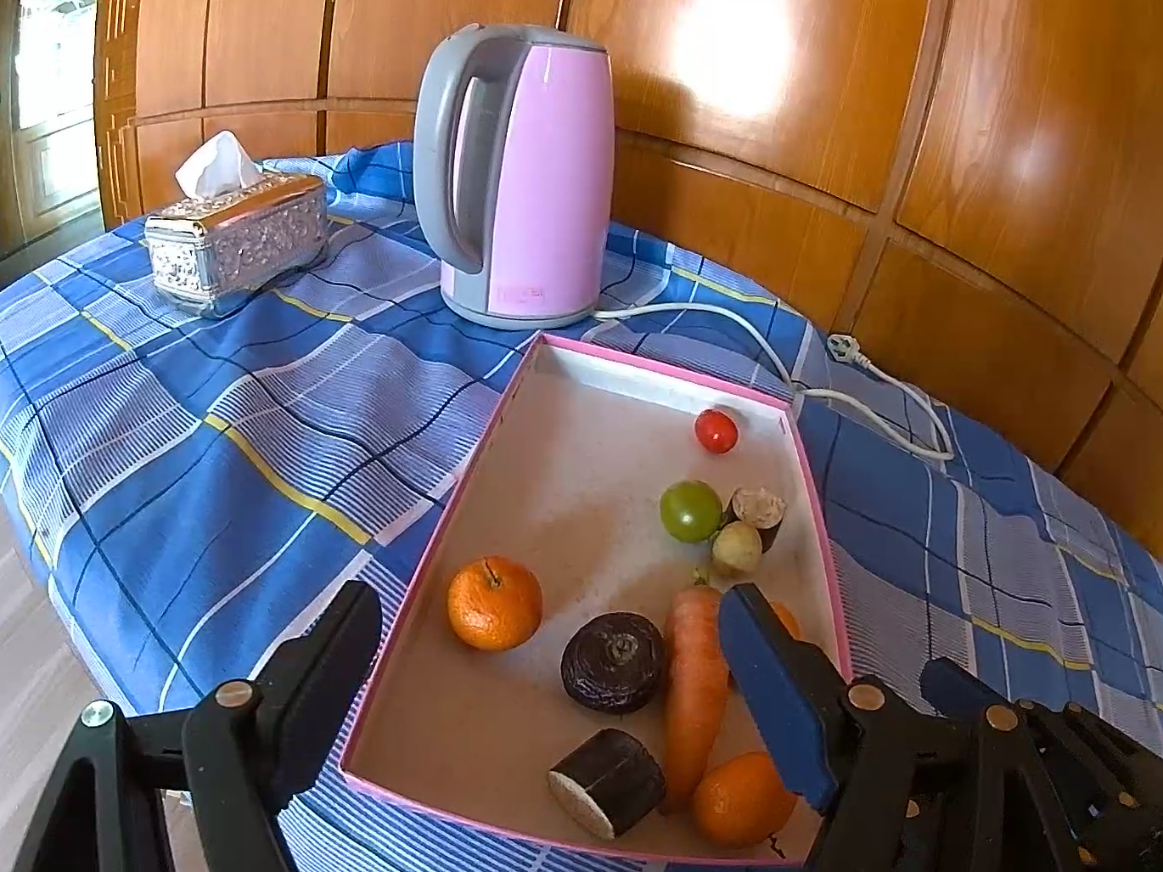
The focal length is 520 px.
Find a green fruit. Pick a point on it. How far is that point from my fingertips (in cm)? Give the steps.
Where the fingertips would meet: pixel (547, 581), depth ≈ 13.1 cm
Green fruit: pixel (691, 510), depth ≈ 25.3 cm
Ahead = object depth − fingertip depth = 25.3 − 13.1 = 12.2 cm
Right of the fingertips ≈ 7.2 cm
Down from the fingertips ≈ -0.2 cm
Total distance = √(ahead² + right² + down²) = √(12.2² + 7.2² + (-0.2)²) = 14.2 cm
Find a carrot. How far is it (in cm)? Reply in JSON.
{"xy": [696, 698], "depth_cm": 17.5}
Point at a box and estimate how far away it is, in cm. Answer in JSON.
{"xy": [460, 732], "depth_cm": 17.4}
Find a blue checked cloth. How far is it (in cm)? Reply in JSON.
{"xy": [196, 480], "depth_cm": 24.4}
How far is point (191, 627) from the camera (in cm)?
18.4
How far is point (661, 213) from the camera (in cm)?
52.7
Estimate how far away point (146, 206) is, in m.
0.909
